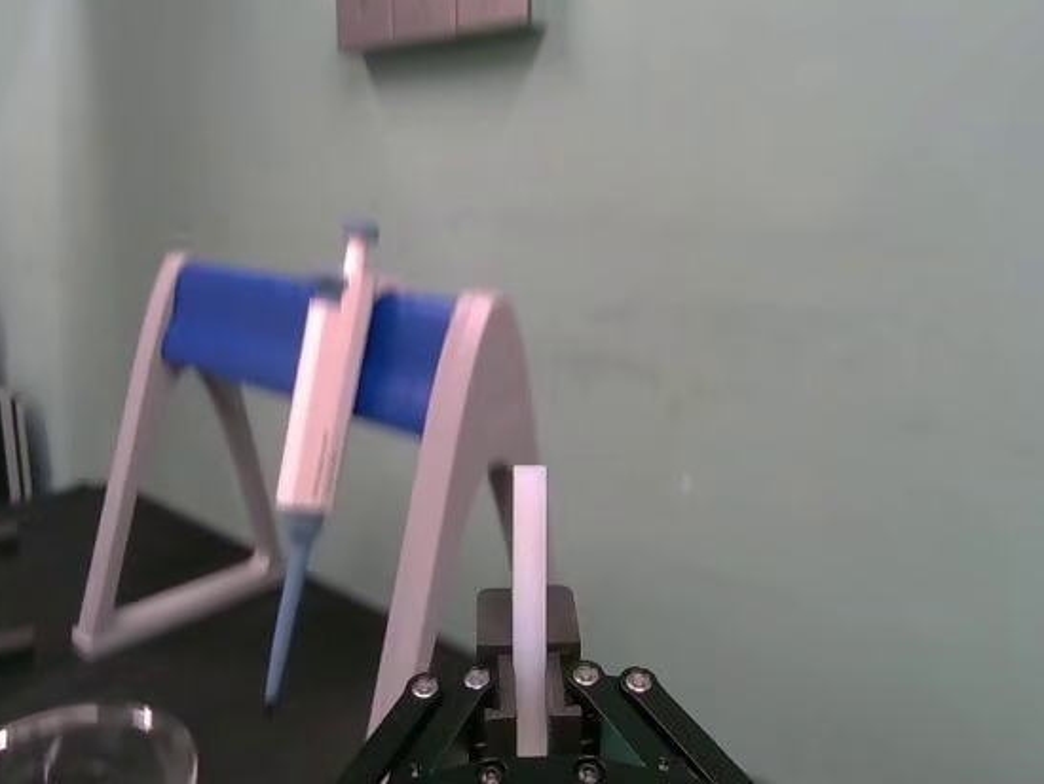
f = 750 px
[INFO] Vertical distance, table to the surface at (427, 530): 16.7 cm
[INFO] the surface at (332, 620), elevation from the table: 0.0 cm
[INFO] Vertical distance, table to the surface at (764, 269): 27.4 cm
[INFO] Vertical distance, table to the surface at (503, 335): 25.4 cm
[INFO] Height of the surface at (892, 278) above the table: 27.4 cm
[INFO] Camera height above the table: 30.8 cm
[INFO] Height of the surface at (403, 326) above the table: 25.2 cm
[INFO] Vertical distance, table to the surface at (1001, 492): 11.9 cm
